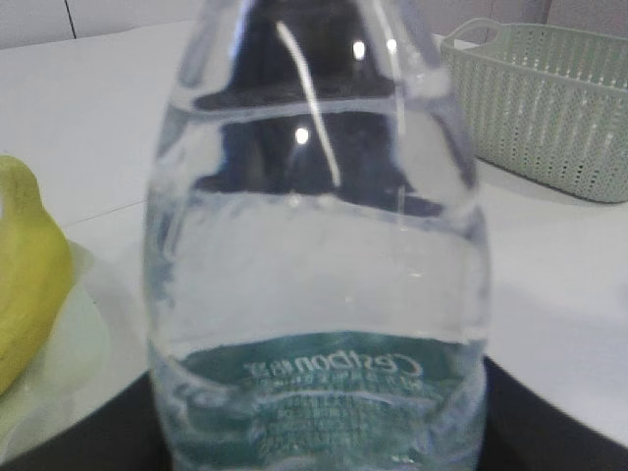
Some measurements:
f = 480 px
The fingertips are 10.7 cm off the table.
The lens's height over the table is 20.0 cm.
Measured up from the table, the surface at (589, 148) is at 4.5 cm.
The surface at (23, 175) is 10.3 cm above the table.
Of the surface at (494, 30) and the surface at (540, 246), the surface at (494, 30) is higher.
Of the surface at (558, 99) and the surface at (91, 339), the surface at (558, 99) is higher.
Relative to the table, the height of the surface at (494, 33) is 8.2 cm.
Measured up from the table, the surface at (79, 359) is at 4.5 cm.
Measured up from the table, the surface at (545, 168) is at 1.7 cm.
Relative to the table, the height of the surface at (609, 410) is 0.0 cm.
